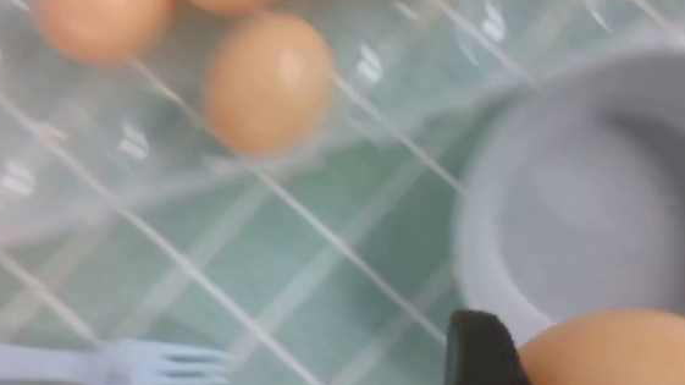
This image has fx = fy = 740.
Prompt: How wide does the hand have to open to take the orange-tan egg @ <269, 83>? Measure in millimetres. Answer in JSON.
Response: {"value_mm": 44}

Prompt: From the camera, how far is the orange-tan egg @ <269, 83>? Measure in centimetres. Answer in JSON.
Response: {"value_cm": 24.8}

